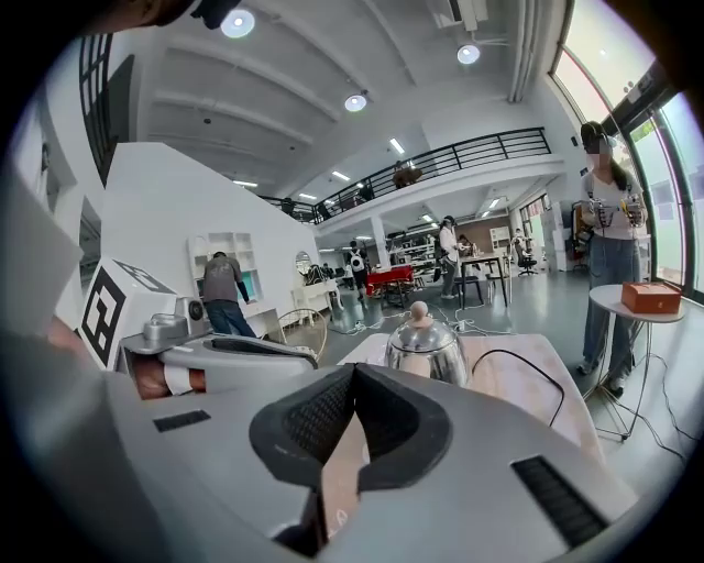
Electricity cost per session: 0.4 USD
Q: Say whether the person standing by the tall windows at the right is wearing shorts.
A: No, long trousers.
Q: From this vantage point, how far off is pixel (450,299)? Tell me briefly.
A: I'd estimate 2.91 meters.
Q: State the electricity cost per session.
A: 0.4 USD
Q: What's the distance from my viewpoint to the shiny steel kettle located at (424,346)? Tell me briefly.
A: About 0.20 meters.
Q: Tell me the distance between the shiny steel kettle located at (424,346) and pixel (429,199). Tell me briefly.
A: I'd say 4.87 meters.
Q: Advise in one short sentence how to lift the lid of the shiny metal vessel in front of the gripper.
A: Grip the round knob on top and lift it straight up.
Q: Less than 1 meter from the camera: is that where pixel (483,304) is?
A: no
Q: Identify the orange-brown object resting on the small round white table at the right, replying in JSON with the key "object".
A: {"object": "box"}
